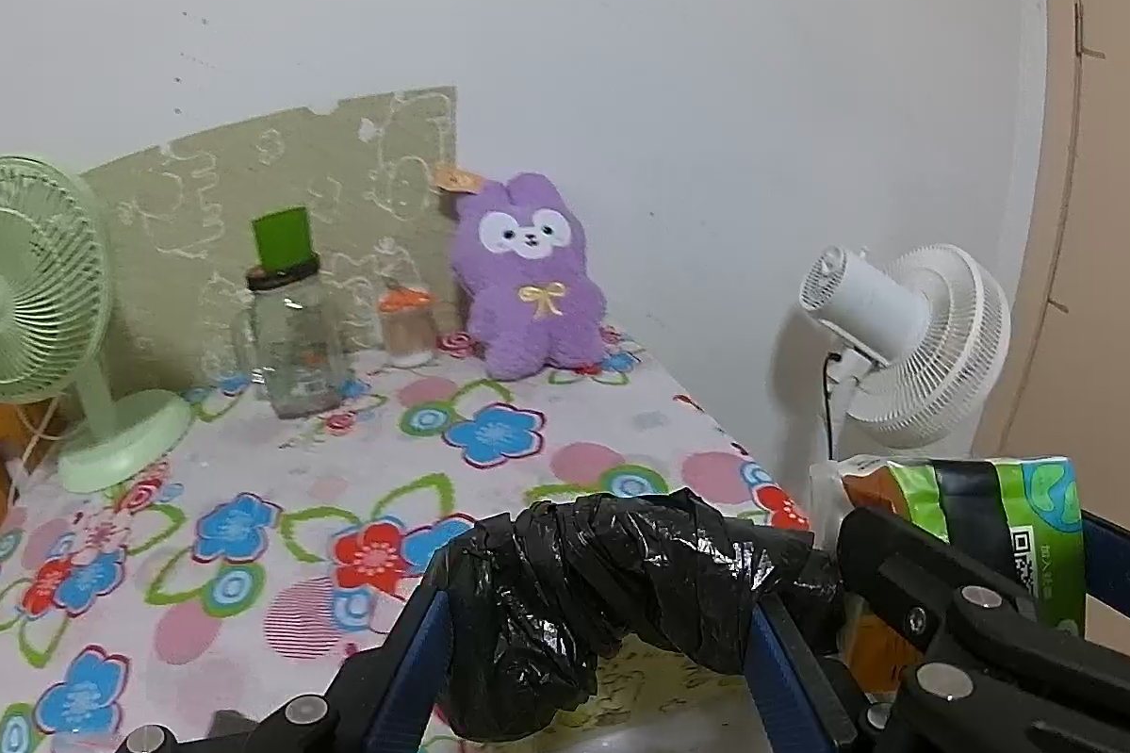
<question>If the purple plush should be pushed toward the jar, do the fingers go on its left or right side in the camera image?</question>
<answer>Right</answer>
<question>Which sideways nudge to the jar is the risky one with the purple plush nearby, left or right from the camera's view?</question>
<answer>Right</answer>
